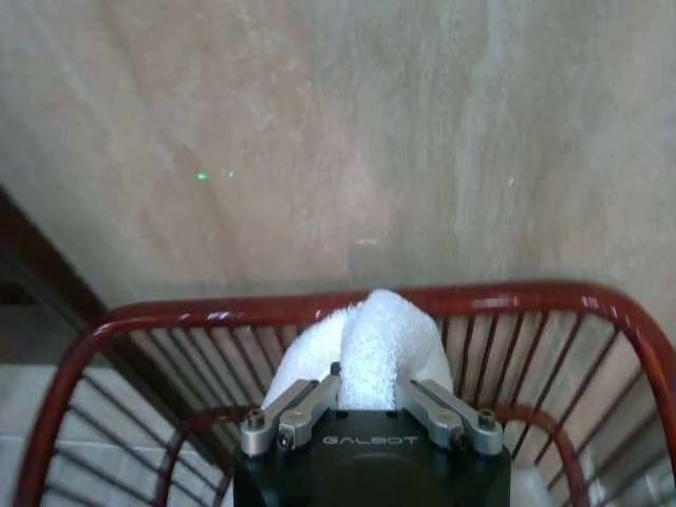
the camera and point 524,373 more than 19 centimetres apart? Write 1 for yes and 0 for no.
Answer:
1
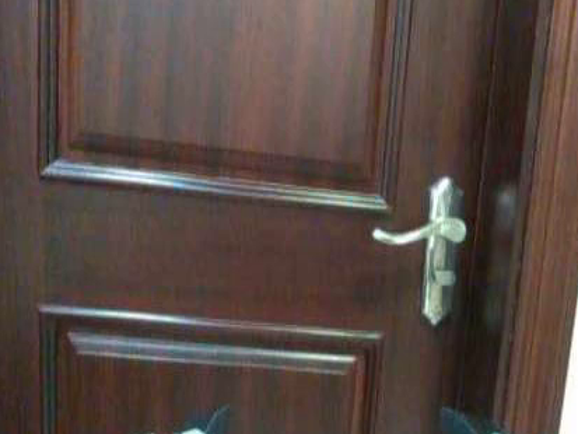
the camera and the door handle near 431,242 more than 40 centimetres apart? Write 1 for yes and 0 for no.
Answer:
1
